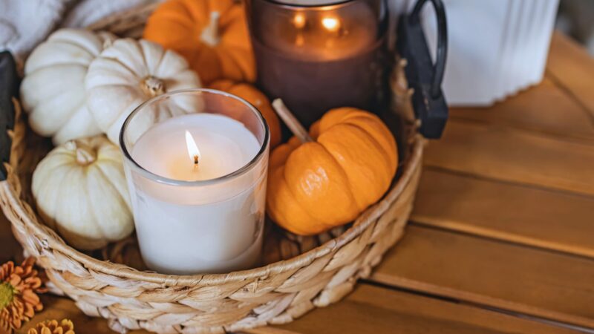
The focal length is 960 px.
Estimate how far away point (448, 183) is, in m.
0.66
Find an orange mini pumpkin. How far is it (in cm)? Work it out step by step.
Location: (330, 171)
Edges: (272, 219), (387, 127)
Span in the image = √((387 - 272)² + (219 - 127)²) = 147 px
Real span ≈ 8.6 cm
Depth = focal length · real span / span in the image = 960 · 8.6 / 147 = 56.2 cm
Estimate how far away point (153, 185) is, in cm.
50.4
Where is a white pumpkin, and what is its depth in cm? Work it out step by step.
Location: (135, 82)
Edges: (87, 96), (187, 65)
Span in the image = √((187 - 87)² + (96 - 65)²) = 105 px
Real span ≈ 6.3 cm
Depth = focal length · real span / span in the image = 960 · 6.3 / 105 = 57.6 cm
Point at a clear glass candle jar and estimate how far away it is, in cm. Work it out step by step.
Location: (197, 181)
Edges: (189, 90), (204, 272)
Span in the image = √((204 - 189)² + (272 - 90)²) = 183 px
Real span ≈ 10.1 cm
Depth = focal length · real span / span in the image = 960 · 10.1 / 183 = 53.0 cm
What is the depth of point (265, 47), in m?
0.62
